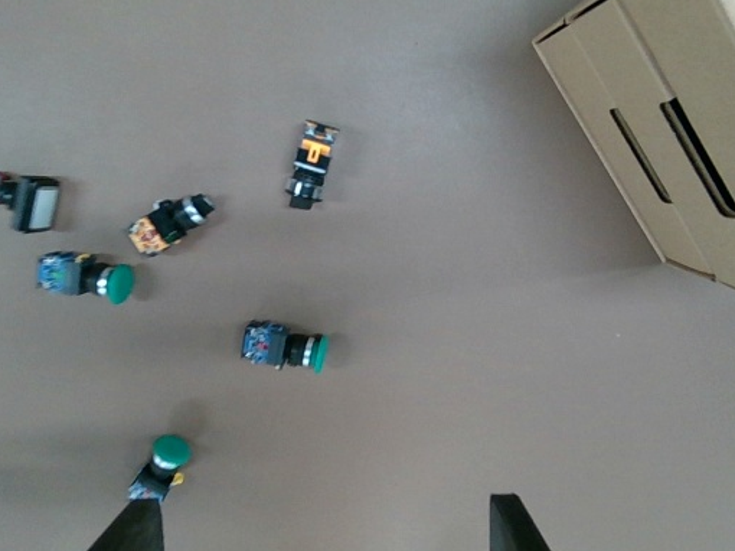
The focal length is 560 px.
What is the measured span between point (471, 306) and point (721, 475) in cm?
33.5

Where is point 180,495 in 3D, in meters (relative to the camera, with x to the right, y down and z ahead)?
(-0.203, 0.239, 0.592)

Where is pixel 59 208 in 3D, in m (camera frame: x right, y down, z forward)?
(-0.290, -0.063, 0.524)

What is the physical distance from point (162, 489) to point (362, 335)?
0.858ft

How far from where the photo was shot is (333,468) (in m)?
0.585

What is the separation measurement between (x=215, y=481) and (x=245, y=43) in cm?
43.7

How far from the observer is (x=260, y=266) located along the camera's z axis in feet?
1.758

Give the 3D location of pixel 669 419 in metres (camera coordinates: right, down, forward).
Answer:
(0.313, 0.149, 0.571)

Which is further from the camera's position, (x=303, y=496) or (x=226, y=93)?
(x=303, y=496)

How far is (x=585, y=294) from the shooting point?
0.542 meters

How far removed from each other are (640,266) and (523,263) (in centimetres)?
11.3

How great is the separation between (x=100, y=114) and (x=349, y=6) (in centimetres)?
24.2

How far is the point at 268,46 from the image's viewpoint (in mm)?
493

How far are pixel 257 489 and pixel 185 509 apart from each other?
85mm

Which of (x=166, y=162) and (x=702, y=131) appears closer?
(x=702, y=131)

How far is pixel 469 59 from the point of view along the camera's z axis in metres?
0.496

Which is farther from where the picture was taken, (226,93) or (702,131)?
(226,93)

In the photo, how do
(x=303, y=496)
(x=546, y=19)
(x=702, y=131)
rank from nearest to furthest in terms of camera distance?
(x=702, y=131), (x=546, y=19), (x=303, y=496)

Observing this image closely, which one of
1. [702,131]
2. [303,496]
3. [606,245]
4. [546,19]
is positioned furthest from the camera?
[303,496]

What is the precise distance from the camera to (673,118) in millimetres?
354

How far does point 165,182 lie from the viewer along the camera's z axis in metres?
0.519

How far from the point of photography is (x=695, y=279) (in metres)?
0.539

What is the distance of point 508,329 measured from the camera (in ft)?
1.804
